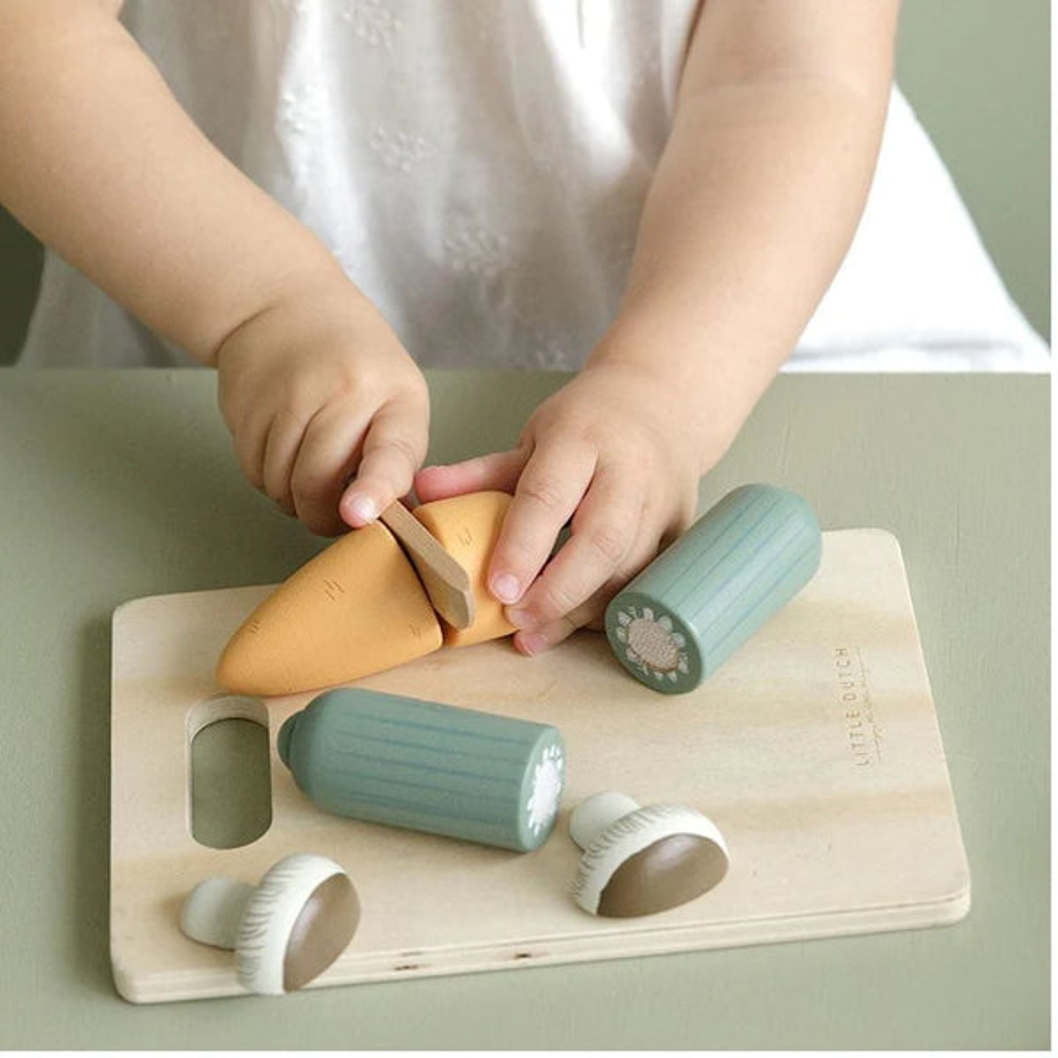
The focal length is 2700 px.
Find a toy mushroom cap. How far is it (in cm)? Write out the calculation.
Location: (651, 863)
Endpoints: (573, 891), (722, 836)
Size in the image = sqrt((722 - 573)^2 + (891 - 836)^2) = 159 px
True size ≈ 3.6 cm
Depth = focal length * true size / size in the image = 2700 * 3.6 / 159 = 61.1 cm
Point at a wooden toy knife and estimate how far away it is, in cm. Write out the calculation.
Location: (432, 566)
Endpoints: (390, 505), (471, 623)
Size in the image = sqrt((471 - 390)^2 + (623 - 505)^2) = 143 px
True size ≈ 3.6 cm
Depth = focal length * true size / size in the image = 2700 * 3.6 / 143 = 68.0 cm
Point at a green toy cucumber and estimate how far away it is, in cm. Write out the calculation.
Location: (427, 766)
Endpoints: (279, 734), (561, 790)
Size in the image = sqrt((561 - 279)^2 + (790 - 734)^2) = 288 px
True size ≈ 6.8 cm
Depth = focal length * true size / size in the image = 2700 * 6.8 / 288 = 63.8 cm
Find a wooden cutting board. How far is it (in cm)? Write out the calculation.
Location: (711, 748)
Endpoints: (111, 826), (944, 762)
Size in the image = sqrt((944 - 111)^2 + (826 - 762)^2) = 835 px
True size ≈ 20.2 cm
Depth = focal length * true size / size in the image = 2700 * 20.2 / 835 = 65.3 cm
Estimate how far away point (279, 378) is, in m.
0.737
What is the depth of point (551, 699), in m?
0.678
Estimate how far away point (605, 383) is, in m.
0.743
